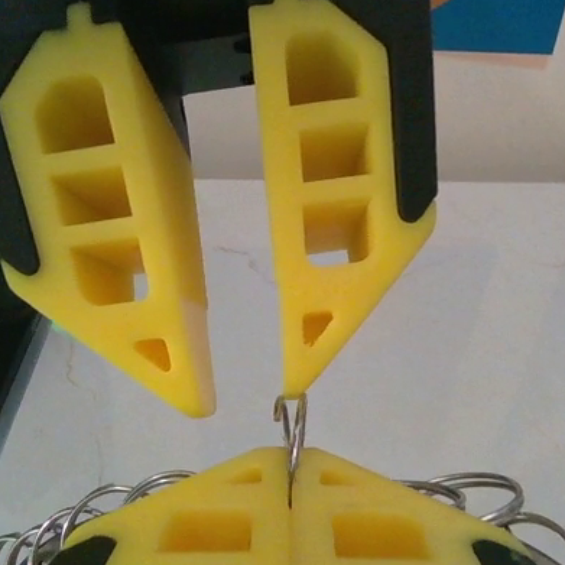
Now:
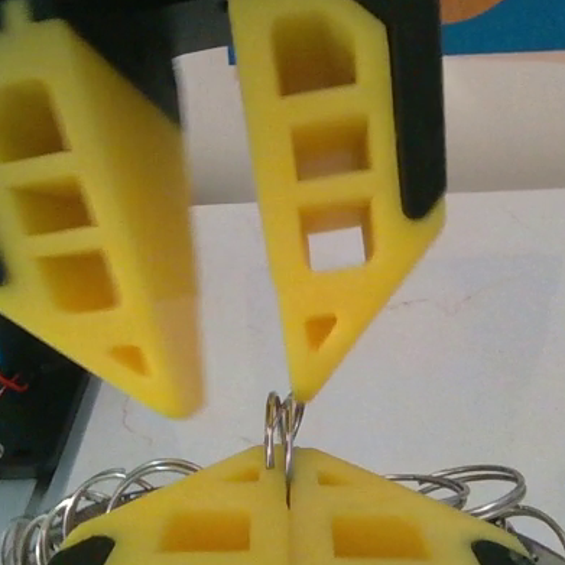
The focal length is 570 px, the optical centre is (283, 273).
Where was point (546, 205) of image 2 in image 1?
[481, 196]
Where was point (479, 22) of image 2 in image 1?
hidden
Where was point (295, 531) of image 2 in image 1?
on the gripper
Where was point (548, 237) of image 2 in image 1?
[481, 224]
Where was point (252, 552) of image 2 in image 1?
on the gripper
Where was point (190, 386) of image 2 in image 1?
moved
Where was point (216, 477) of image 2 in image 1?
on the gripper
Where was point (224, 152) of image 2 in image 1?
hidden
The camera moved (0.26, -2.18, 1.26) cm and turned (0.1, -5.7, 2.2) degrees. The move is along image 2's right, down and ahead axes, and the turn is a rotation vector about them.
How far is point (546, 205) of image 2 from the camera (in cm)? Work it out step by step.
Same point in image 1: (481, 196)
Lens distortion: small
Without the rotation = (481, 196) rotated by (-0.1, 5.7, -2.2) degrees = (544, 185)
Disparity in y = 185 - 205 = -20 px
Pixels from centre = 185 - 273 = -88 px
Depth = (focal length * move down - pixels from centre * move ahead) / disparity = (570 * (-2.18) - (-88) * 1.26) / (-20) = (-1242.6 - (-110.88)) / (-20) = -1131.72 / (-20) = 56.6 cm
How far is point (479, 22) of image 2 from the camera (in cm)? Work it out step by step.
Same point in image 1: hidden, so can't triangulate
Depth by eye: about 57.3 cm
